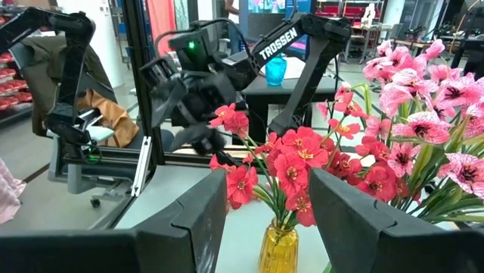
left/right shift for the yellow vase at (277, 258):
4 cm to the right
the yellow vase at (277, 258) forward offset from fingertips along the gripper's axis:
20 cm
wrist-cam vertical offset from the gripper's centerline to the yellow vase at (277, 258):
26 cm down
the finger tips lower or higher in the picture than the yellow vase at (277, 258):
higher
